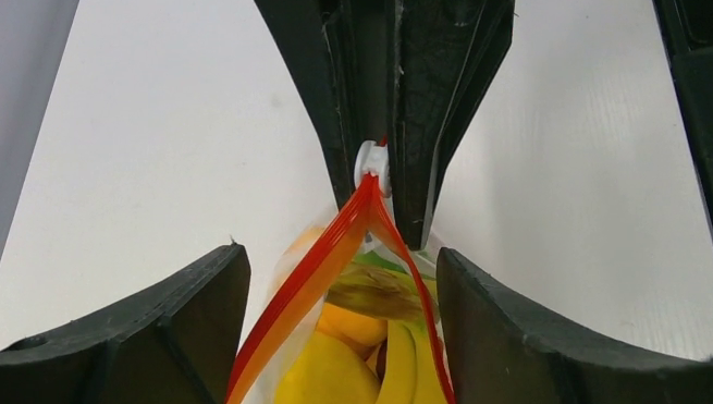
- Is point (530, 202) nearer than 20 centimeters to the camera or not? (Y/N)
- N.
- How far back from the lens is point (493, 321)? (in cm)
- About 8.7 centimeters.
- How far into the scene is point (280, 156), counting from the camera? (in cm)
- About 46.3 centimeters.
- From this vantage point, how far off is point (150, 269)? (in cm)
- About 46.7 centimeters.
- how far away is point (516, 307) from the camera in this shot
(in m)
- About 0.094 meters.
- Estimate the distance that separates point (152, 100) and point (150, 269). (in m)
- About 0.208 meters.
